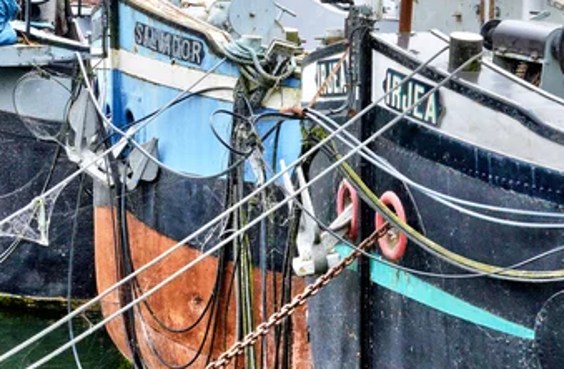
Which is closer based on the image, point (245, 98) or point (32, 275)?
point (245, 98)

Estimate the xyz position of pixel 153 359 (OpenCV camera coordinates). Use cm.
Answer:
(-99, 135, 1249)

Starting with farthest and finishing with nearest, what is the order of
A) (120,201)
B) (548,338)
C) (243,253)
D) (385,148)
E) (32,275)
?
(32,275), (120,201), (243,253), (385,148), (548,338)

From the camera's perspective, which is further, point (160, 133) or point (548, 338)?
point (160, 133)

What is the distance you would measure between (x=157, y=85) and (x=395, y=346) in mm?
4199

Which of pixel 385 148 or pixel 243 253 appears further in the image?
pixel 243 253

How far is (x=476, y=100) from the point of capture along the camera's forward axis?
7553mm

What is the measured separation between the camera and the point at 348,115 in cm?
878

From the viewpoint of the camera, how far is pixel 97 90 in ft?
43.3

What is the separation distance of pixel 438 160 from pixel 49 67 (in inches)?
285

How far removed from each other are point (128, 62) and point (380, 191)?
444cm

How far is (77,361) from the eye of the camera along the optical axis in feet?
44.2

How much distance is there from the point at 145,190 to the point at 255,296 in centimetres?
169

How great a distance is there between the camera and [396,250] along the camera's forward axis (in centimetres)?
812

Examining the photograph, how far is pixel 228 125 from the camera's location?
10.9m

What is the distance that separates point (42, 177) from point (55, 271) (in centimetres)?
90

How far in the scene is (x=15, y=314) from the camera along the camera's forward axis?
49.5ft

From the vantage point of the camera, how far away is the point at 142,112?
1231 cm

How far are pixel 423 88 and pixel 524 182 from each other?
0.98m

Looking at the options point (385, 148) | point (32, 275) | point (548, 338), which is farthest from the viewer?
point (32, 275)

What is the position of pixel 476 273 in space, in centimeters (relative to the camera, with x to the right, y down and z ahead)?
(88, 40, 737)

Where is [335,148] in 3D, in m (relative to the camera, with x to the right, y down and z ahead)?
(0.29, -0.19, 8.81)

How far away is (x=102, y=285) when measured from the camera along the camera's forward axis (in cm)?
1357
